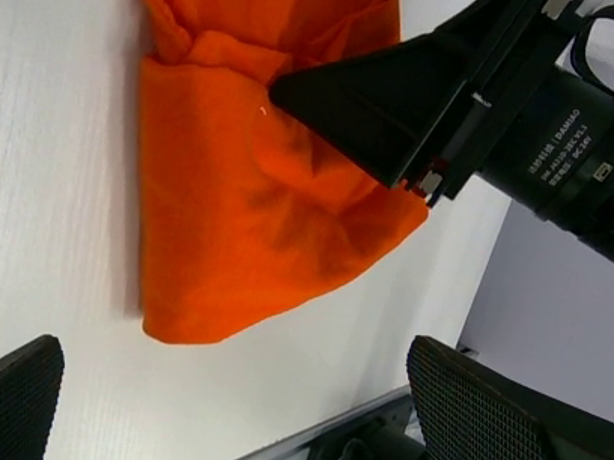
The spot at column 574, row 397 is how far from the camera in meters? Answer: 0.791 metres.
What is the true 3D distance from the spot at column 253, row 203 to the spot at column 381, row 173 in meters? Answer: 0.060 metres.
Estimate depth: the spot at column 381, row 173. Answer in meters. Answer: 0.269 metres.
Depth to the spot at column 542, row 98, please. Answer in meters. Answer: 0.258 metres.
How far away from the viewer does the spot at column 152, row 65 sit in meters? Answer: 0.245 metres.
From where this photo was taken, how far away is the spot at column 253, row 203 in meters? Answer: 0.279 metres.
